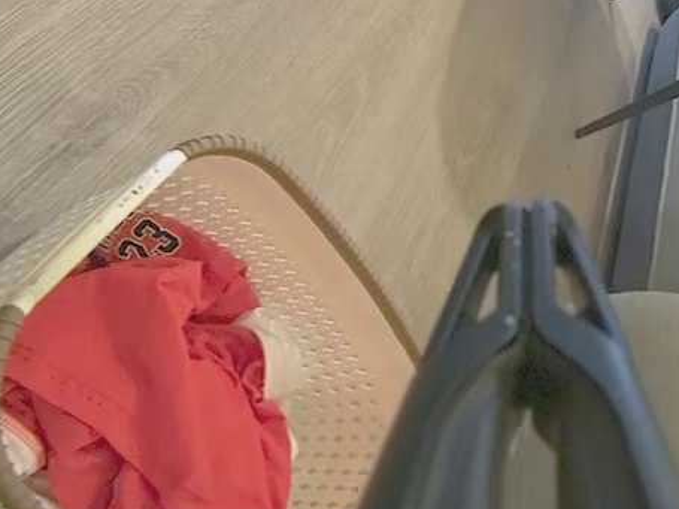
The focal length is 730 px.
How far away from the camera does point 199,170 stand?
48.8cm

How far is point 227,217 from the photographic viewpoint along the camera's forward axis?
0.533m

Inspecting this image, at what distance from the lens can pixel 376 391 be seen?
59.2cm

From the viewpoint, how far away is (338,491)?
58.8cm

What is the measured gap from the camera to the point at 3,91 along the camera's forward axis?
0.533m

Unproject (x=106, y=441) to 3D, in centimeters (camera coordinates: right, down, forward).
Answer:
(-12.7, 10.3, 48.6)

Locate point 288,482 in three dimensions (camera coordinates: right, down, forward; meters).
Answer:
(-0.031, 0.159, 0.578)

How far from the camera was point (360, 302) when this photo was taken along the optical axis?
0.555 meters

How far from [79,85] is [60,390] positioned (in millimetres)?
221

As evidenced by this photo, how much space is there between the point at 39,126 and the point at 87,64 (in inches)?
2.38

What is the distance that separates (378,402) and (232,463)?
11.2 cm

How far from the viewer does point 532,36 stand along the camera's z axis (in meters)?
1.126

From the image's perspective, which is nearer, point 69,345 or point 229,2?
point 69,345

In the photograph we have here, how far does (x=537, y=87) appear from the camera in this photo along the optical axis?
3.668 feet

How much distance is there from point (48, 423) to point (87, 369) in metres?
0.032

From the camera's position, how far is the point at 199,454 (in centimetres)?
49.6

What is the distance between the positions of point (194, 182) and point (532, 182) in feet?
2.173

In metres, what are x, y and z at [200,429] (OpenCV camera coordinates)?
(-0.079, 0.102, 0.500)

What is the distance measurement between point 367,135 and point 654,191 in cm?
68.4
